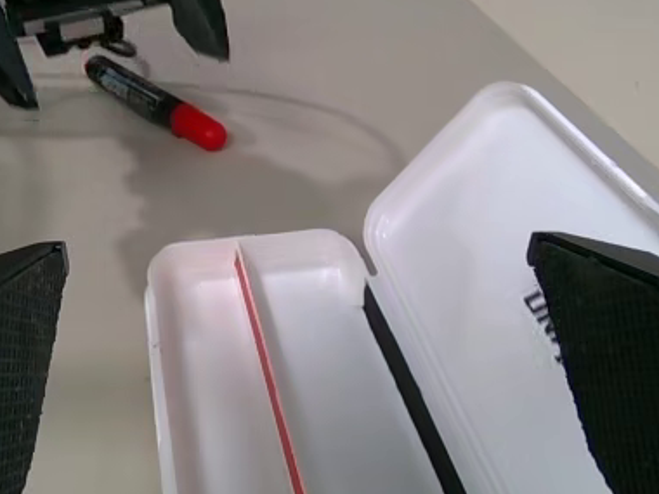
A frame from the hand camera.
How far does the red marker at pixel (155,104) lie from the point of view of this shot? 0.379 meters
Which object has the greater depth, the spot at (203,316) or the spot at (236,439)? The spot at (203,316)
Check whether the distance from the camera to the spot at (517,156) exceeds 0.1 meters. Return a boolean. True
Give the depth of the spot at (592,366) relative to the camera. 0.092 meters
